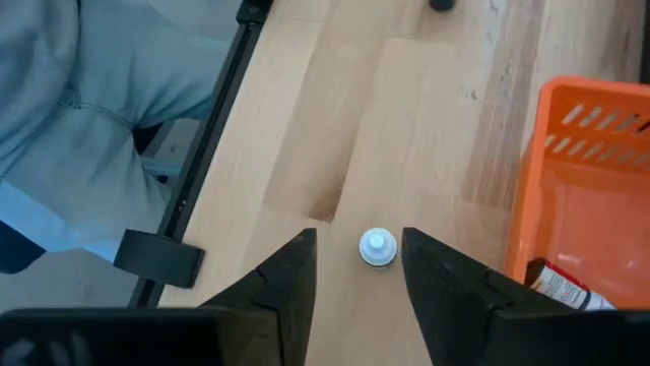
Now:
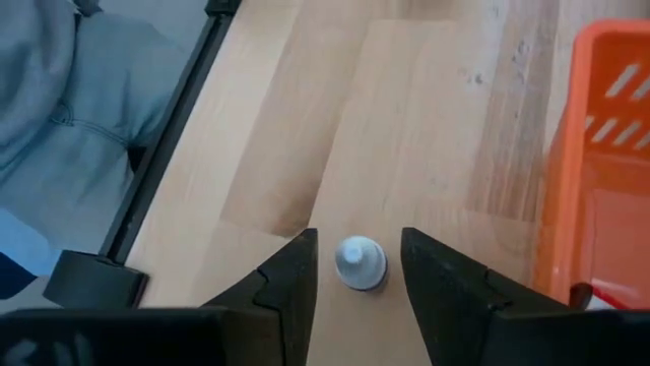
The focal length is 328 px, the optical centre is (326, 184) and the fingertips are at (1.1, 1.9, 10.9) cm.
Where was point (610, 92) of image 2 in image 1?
[565, 120]
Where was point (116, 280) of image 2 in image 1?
[176, 254]
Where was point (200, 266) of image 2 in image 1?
[248, 244]
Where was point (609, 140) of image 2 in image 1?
[565, 152]
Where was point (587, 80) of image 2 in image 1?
[547, 114]
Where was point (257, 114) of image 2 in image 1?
[289, 116]
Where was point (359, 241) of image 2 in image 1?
[376, 228]
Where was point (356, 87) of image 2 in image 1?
[374, 97]
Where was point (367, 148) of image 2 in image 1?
[383, 150]
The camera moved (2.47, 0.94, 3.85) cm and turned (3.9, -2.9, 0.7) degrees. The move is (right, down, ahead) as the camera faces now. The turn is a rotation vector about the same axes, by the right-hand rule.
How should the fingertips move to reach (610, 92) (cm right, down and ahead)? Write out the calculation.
Match in image 1: (565, 120)
Lens distortion: small
Corrected for the turn = (565, 120) rotated by (-3.9, 2.9, -0.7) degrees = (588, 138)
Disparity in y = 138 - 92 = 46 px
Pixels from centre = 138 - 184 = -46 px
Depth = (focal length * move down - pixels from centre * move ahead) / disparity = (328 * 0.94 - (-46) * 3.85) / 46 = (308.32 - (-177.1)) / 46 = 485.42 / 46 = 10.6 cm
Right of the camera = (x - centre x) * depth / focal length = (610 - 326) * 10.6 / 328 = 9.2 cm
Down from the camera = (y - centre y) * depth / focal length = (92 - 184) * 10.6 / 328 = -3.0 cm
From the fingertips = (right, down, depth) - fingertips = (9.2, -3.0, 10.6) - (1.1, 1.9, 10.9) = (8.1, -4.9, -0.3) cm
Between the fingers? no
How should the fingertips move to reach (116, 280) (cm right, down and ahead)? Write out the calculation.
Match in image 1: (176, 254)
Lens distortion: small
Corrected for the turn = (176, 254) rotated by (-3.9, 2.9, -0.7) degrees = (194, 278)
Disparity in x = 194 - 116 = 78 px
Pixels from centre = 194 - 326 = -132 px
Depth = (focal length * move right - pixels from centre * move ahead) / disparity = (328 * 2.47 - (-132) * 3.85) / 78 = (810.16 - (-508.2)) / 78 = 1318.36 / 78 = 16.9 cm
Right of the camera = (x - centre x) * depth / focal length = (116 - 326) * 16.9 / 328 = -10.8 cm
Down from the camera = (y - centre y) * depth / focal length = (280 - 184) * 16.9 / 328 = 4.9 cm
From the fingertips = (right, down, depth) - fingertips = (-10.8, 4.9, 16.9) - (1.1, 1.9, 10.9) = (-11.9, 3.0, 6.0) cm
Between the fingers? no
